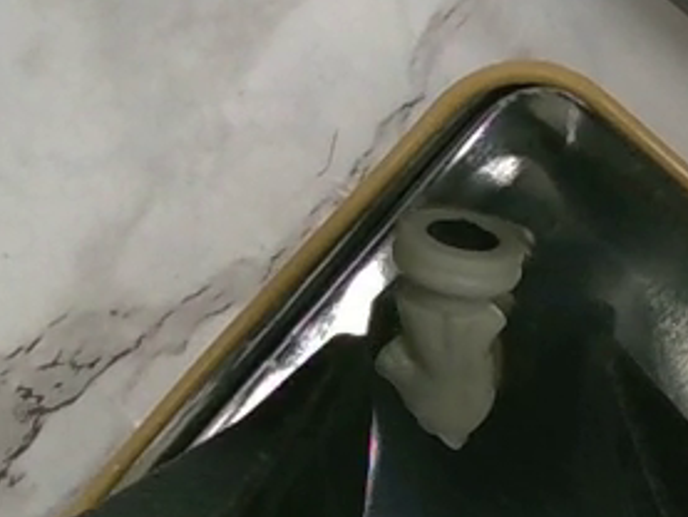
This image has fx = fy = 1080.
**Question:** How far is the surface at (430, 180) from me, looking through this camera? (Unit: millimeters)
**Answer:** approx. 156 millimeters

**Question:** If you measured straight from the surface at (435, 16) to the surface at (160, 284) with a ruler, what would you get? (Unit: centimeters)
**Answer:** approx. 5.8 centimeters

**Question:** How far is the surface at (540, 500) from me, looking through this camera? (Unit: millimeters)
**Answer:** approx. 159 millimeters

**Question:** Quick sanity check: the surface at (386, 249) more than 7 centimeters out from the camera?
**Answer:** yes

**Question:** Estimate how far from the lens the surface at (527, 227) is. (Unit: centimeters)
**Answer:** approx. 15.4 centimeters

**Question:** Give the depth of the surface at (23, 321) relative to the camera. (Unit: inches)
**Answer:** approx. 6.9 inches

